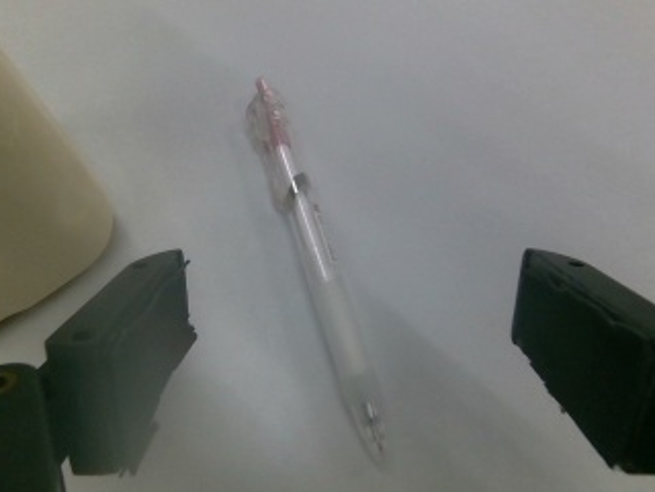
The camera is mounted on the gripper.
The camera's distance to the spot at column 74, row 279 comes out to 15.3 cm.
The camera sees the pink cap @ column 275, row 126 at a depth of 17.9 cm.
The spot at column 154, row 89 appears at a camera distance of 19.1 cm.
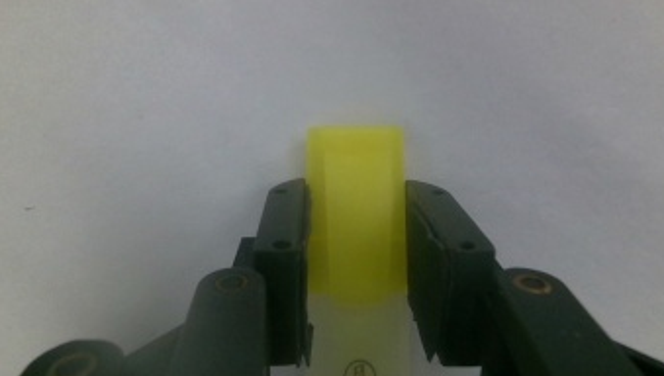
The camera's distance to the spot at column 661, row 32 comes out to 12.8 cm.
The camera sees the flat stick @ column 357, row 218 at a depth of 8.5 cm.
The white desk @ column 98, row 71 appears at a camera distance of 10.9 cm.
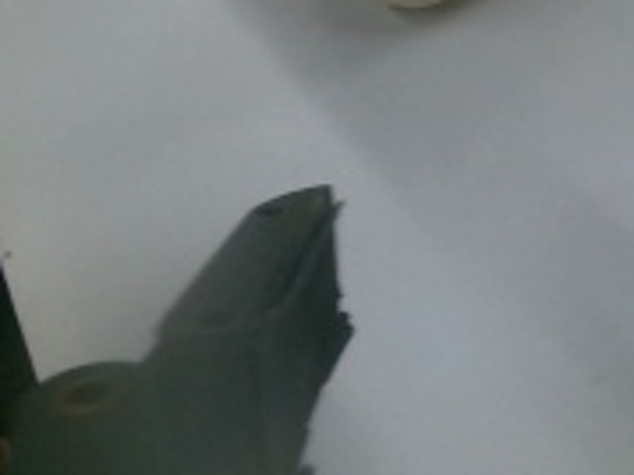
The camera's distance to the spot at column 366, row 214 comes out to 18.4 cm.
The camera sees the spot at column 419, row 281 at a depth of 17.0 cm.
The spot at column 260, row 444 appears at a camera distance of 7.5 cm.
